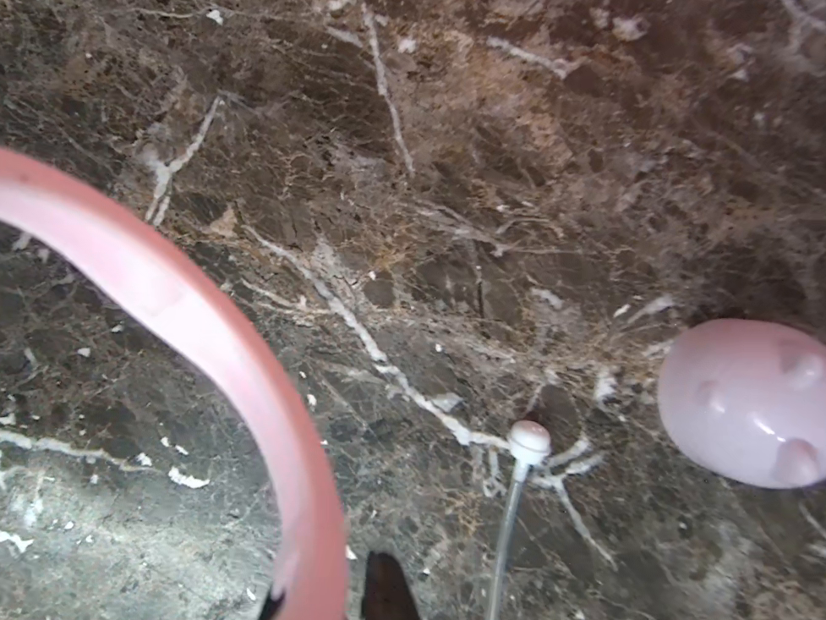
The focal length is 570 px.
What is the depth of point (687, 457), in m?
0.263
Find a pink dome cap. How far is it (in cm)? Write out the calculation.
Position in the image: (761, 400)
Edge pixels: (736, 480), (788, 326)
Size in the image = sqrt((788 - 736)**2 + (480 - 326)**2) = 163 px
Physical size ~ 6.3 cm
Distance = focal length * physical size / size in the image = 570 * 6.3 / 163 = 22.0 cm
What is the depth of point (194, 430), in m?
0.284
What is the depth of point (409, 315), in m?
0.281
